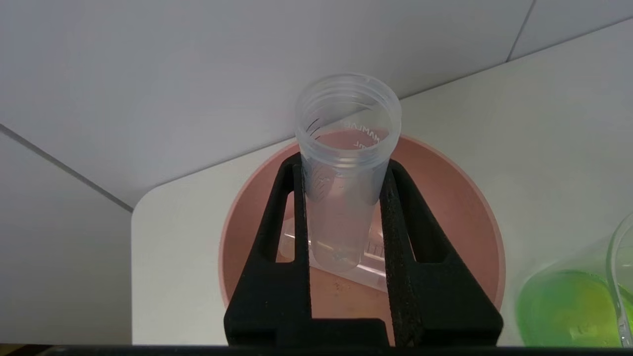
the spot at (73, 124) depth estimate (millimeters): 204
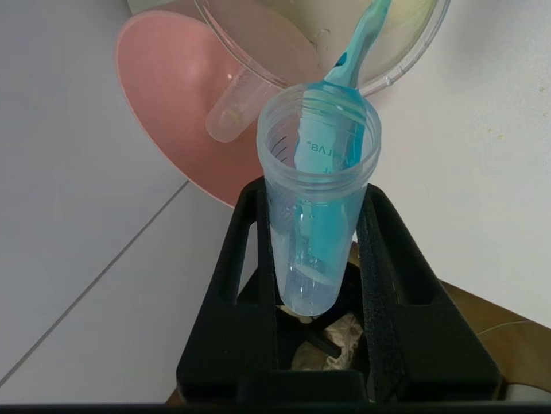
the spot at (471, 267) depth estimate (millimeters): 307
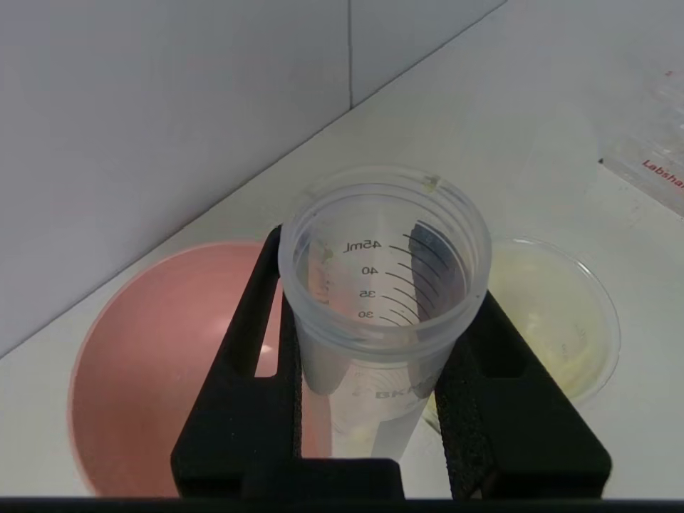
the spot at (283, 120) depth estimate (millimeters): 346
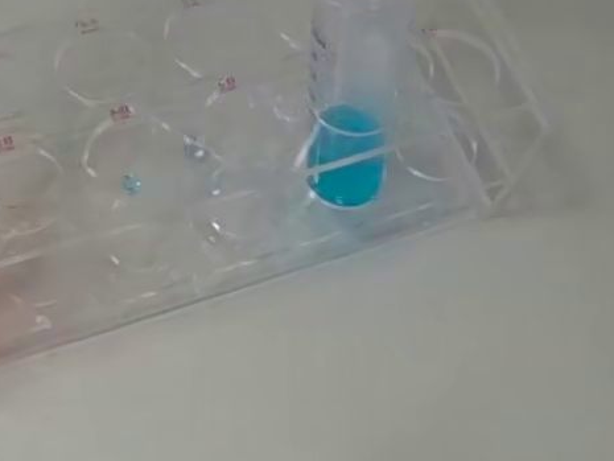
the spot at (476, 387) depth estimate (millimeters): 328
